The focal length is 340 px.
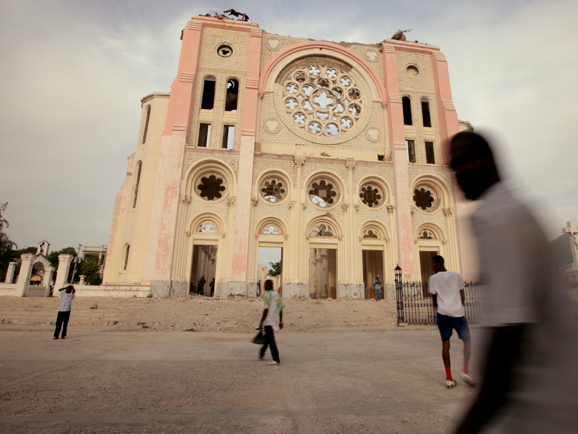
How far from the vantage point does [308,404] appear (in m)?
2.67

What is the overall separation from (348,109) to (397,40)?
607cm

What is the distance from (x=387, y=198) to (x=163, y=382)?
54.3 feet

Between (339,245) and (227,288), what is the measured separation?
5.91 metres

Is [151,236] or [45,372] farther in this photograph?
[151,236]

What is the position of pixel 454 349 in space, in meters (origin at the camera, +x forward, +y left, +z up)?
(5.07, -2.57, -2.05)

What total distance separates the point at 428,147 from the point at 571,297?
21.2 m

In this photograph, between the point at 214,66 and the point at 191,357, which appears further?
the point at 214,66

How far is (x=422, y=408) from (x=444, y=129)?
20257 millimetres

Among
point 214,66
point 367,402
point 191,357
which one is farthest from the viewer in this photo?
point 214,66

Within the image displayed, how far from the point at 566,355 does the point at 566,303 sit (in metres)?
0.19

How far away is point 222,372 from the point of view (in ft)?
13.0

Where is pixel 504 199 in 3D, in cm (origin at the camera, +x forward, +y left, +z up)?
(138, -93, 8)

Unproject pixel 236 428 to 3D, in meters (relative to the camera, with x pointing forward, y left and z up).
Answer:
(2.21, 0.32, -1.33)

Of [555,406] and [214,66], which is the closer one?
[555,406]

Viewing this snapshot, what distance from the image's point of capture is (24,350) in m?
5.58

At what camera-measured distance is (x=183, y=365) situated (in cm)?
429

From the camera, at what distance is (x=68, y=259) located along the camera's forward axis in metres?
16.1

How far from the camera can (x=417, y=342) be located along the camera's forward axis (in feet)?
20.4

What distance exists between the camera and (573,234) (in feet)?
57.0

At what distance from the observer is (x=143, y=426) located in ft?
7.42

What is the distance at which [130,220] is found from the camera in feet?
62.9

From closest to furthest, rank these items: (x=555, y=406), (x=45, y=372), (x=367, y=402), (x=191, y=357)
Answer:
1. (x=555, y=406)
2. (x=367, y=402)
3. (x=45, y=372)
4. (x=191, y=357)
